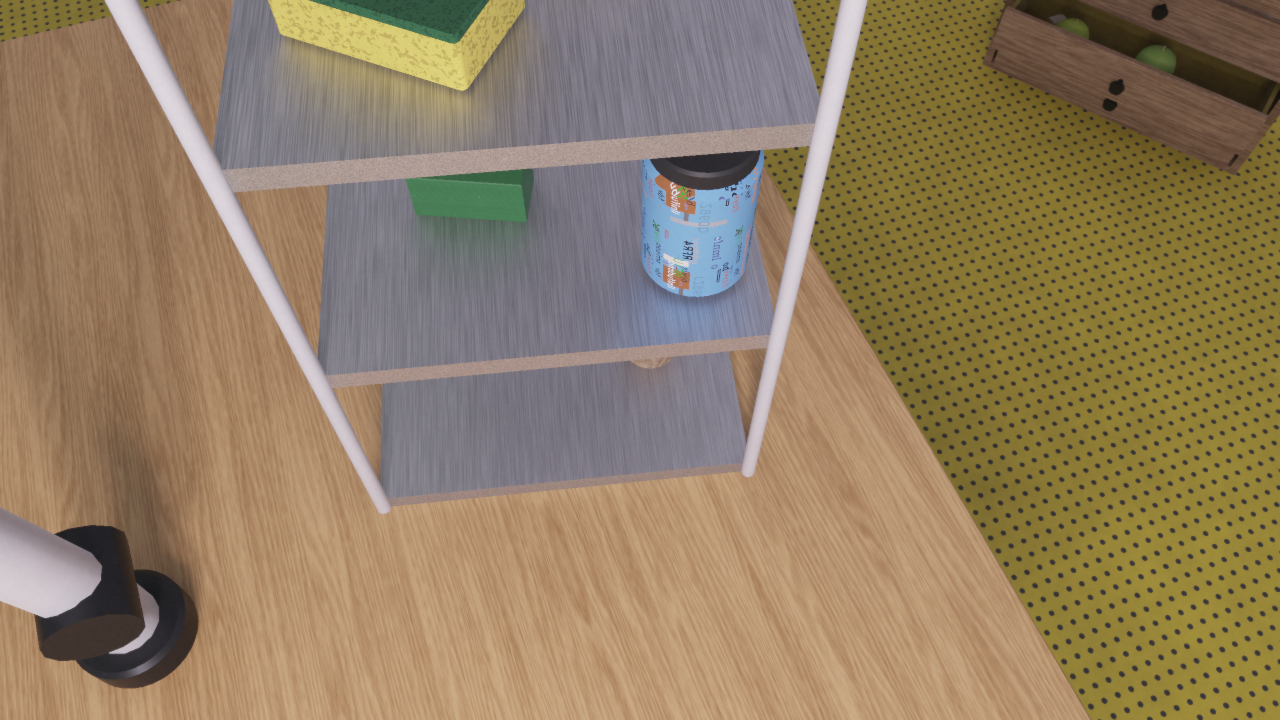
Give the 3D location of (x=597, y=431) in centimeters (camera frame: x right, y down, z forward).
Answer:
(-3.6, 6.1, 87.1)

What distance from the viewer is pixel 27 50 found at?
113.0cm

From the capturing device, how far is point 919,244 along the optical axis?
1.932 metres

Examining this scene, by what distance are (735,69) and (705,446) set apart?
0.396m

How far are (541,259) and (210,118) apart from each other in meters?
0.556

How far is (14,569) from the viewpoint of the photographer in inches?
24.23

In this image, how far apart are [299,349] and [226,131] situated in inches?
6.25

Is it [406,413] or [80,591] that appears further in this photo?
[406,413]

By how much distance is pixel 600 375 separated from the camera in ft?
2.952

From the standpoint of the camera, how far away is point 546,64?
54.0cm

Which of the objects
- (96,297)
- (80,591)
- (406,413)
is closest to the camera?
(80,591)

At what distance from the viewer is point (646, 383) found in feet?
2.940

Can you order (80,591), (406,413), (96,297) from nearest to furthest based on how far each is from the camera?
(80,591)
(406,413)
(96,297)

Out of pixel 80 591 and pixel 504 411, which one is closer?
pixel 80 591

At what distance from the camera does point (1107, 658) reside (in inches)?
60.22

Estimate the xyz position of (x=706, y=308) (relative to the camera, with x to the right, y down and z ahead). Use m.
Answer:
(0.045, -0.035, 0.699)

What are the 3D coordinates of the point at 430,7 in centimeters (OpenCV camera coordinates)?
(-10.3, -17.4, 50.7)

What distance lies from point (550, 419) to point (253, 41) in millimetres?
417

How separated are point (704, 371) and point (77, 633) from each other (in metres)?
0.513

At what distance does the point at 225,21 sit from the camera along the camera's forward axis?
1.156 metres

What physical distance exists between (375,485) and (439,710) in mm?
178

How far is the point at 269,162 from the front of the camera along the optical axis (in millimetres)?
503
